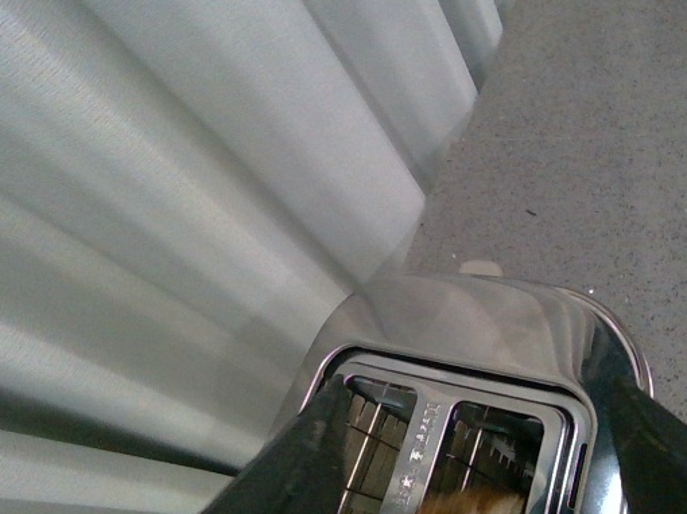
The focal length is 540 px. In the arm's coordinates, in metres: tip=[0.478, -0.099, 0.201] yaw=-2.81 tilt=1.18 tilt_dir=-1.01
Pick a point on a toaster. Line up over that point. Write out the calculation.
Toaster: pixel (478, 377)
Going straight down, the gripper lands at: (591, 491)
Offset right in the image: about -0.037 m
Offset up in the image: about 0.046 m
Image right, in the arm's axes = (cos(yaw), sin(yaw)) = (cos(-2.81), sin(-2.81)) = (-0.946, -0.326)
Image up, in the arm's axes = (-sin(yaw), cos(yaw)) = (0.326, -0.946)
Move = offset right * image right + offset up * image up = -0.037 * (-0.946, -0.326) + 0.046 * (0.326, -0.946) = (0.050, -0.031) m
Target = tip + move = (0.478, -0.099) + (0.050, -0.031) = (0.528, -0.130) m
Length of the move = sqrt(0.050^2 + (-0.031)^2) = 0.059 m
Already lined up (within 0.02 m)? 0.059 >= 0.02, so no
